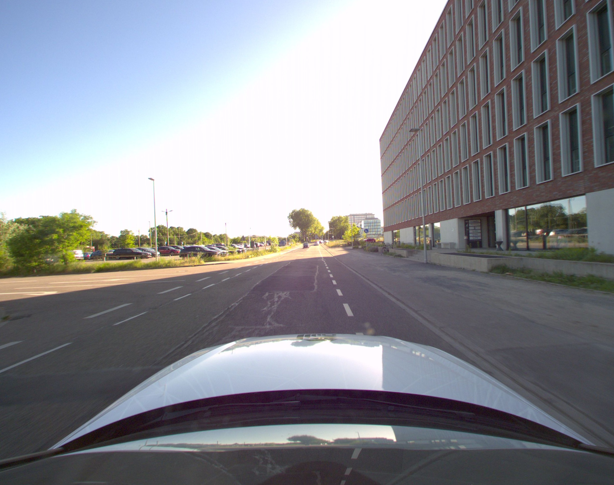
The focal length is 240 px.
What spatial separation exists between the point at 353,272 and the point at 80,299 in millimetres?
11755

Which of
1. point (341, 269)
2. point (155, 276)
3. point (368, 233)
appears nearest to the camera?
point (341, 269)

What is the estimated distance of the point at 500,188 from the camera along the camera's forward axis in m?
15.1

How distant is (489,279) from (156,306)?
36.2ft

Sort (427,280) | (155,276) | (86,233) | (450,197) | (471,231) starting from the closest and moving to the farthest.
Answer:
(427,280)
(155,276)
(471,231)
(450,197)
(86,233)

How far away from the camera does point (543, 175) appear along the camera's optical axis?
12.2m

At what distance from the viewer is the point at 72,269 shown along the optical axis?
72.2 feet

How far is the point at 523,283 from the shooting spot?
7.78m

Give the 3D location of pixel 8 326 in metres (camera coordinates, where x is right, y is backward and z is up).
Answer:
(-7.26, -6.11, -2.04)

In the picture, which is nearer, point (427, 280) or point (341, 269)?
point (427, 280)

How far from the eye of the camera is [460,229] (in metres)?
20.2

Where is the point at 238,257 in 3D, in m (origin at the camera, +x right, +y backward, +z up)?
(-8.16, -29.06, -1.79)

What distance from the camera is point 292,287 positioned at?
27.9 ft

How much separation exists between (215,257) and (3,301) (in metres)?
17.7

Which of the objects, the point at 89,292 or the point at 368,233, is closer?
the point at 89,292

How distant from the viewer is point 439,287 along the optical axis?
7.70 metres

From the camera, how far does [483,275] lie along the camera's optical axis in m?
9.71

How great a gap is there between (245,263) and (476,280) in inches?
771

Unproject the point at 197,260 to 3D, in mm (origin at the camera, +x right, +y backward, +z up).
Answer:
(-11124, -25046, -1828)

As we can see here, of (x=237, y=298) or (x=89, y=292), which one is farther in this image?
(x=89, y=292)

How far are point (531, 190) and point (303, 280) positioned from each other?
13.3 m

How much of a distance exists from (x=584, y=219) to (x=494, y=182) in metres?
6.16

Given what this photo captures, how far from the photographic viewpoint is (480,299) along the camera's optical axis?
595cm
